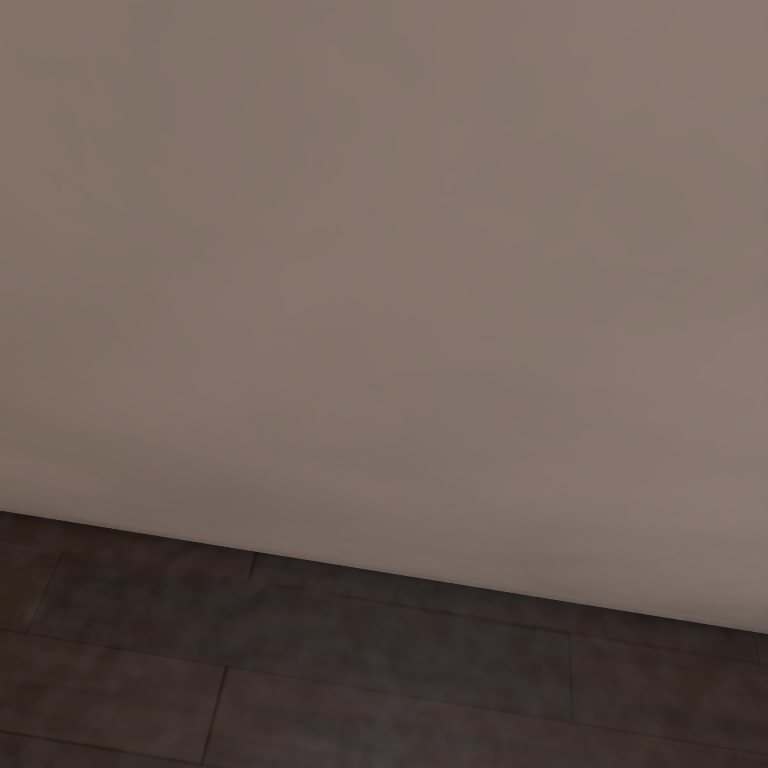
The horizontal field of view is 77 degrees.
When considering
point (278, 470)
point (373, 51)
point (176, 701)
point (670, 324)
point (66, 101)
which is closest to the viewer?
point (373, 51)

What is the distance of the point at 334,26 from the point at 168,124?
0.192 feet

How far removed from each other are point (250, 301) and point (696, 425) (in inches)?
8.99

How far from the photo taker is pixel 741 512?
1.146 ft

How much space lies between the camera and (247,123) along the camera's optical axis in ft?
0.45

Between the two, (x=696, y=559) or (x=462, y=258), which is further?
(x=696, y=559)

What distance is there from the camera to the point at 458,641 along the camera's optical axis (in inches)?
32.64

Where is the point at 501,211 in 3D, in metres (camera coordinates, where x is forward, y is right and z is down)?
(0.150, 0.036, -0.053)

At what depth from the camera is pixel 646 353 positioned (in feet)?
0.66

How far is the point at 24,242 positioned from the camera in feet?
0.64

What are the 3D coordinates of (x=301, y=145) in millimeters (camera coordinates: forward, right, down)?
(140, -24, -69)

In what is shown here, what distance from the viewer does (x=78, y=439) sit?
1.394 ft

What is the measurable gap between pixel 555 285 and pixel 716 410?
0.407 feet

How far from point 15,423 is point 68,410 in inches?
3.53

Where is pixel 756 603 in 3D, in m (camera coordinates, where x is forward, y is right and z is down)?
(0.636, 0.488, 0.288)

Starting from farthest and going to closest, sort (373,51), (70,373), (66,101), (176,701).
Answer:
(176,701), (70,373), (66,101), (373,51)

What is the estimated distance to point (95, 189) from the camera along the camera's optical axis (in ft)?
0.54

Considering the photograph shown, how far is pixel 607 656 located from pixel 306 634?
51.6cm

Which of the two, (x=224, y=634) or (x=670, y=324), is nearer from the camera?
(x=670, y=324)

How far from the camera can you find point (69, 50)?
4.92 inches

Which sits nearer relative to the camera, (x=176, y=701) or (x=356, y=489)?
(x=356, y=489)

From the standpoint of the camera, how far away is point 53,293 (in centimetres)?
22.6

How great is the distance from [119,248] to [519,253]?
153 millimetres
